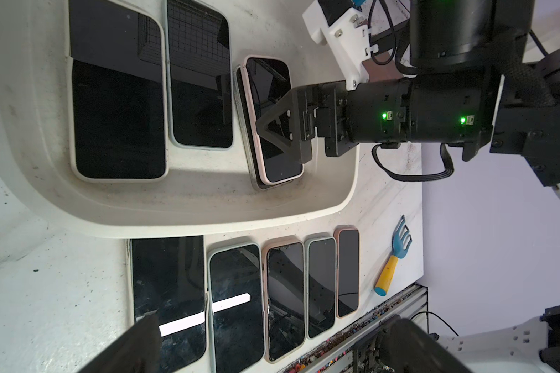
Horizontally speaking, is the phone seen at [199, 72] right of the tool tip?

No

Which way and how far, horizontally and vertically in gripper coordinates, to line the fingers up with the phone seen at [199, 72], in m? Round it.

0.09 m to the left / 0.08 m up

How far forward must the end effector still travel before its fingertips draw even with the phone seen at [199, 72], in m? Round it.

0.24 m

